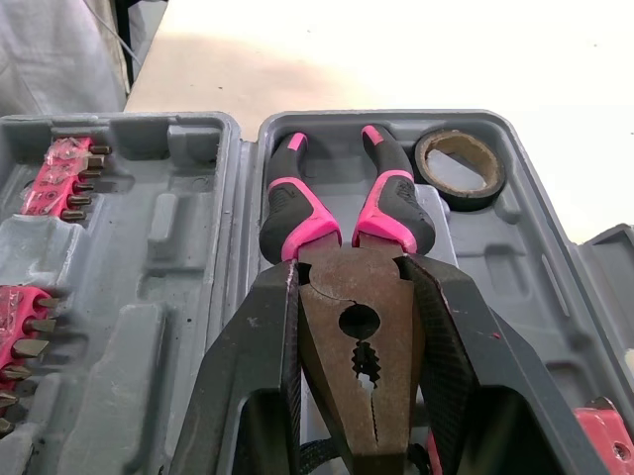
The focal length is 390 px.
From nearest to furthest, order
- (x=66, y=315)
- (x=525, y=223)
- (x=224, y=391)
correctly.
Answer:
(x=224, y=391) < (x=66, y=315) < (x=525, y=223)

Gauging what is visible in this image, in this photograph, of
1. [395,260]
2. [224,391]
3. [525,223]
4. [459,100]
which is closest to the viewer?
[224,391]

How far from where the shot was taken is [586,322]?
0.419 feet

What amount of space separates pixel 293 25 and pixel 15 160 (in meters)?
0.186

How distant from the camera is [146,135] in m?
0.181

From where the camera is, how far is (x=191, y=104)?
0.213m

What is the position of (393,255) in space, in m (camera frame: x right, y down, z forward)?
(0.018, 0.004, 0.096)

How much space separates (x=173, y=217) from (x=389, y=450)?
0.129 m

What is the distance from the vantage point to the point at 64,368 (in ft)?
0.411

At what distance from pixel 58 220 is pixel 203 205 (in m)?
0.056

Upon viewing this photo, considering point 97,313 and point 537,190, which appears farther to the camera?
point 537,190

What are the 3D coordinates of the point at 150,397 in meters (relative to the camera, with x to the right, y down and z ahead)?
(-0.051, 0.048, 0.116)

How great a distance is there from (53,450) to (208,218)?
90 millimetres

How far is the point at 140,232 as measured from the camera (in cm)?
15.8

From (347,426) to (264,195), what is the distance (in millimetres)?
110

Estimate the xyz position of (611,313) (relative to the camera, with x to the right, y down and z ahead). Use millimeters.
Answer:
(96, 25, 125)

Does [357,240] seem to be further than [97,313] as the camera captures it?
No

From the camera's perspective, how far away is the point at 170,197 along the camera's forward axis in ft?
0.540

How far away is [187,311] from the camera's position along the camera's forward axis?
13.5 cm

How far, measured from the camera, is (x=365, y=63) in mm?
236

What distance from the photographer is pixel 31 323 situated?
13.0 centimetres

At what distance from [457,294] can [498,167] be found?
4.91 inches

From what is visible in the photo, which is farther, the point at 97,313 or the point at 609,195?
the point at 609,195
